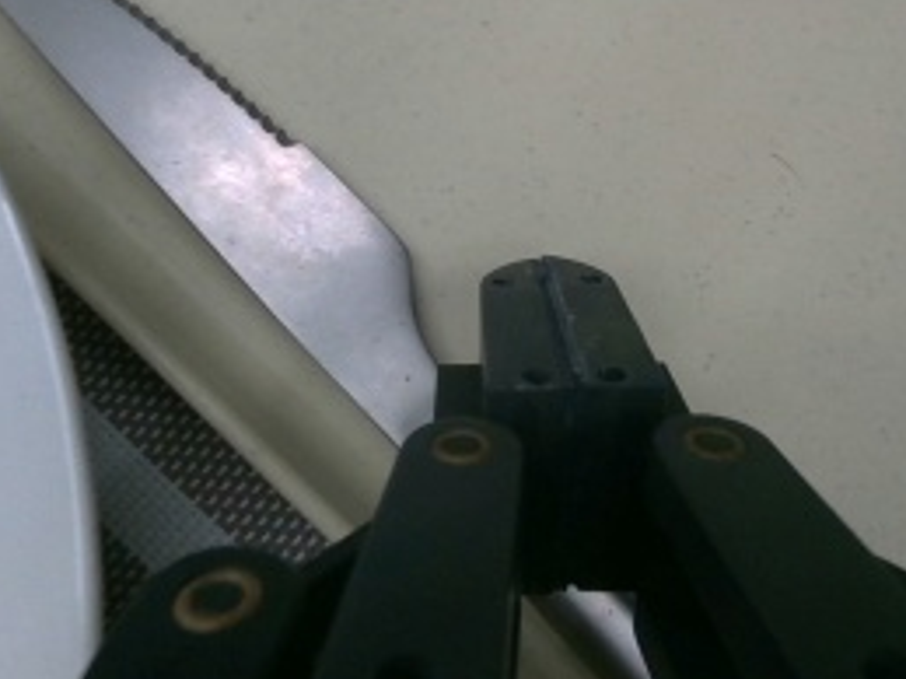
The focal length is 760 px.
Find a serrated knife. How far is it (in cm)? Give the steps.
Pixel: (274, 211)
Edges: (143, 166), (230, 86)
Apparent span = √((230 - 143)² + (166 - 86)²) = 118 px
Physical span ≈ 1.8 cm
Depth = focal length · physical span / apparent span = 760 · 1.8 / 118 = 11.6 cm
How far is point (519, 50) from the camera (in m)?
0.12
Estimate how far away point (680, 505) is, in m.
0.07
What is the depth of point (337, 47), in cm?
12.2
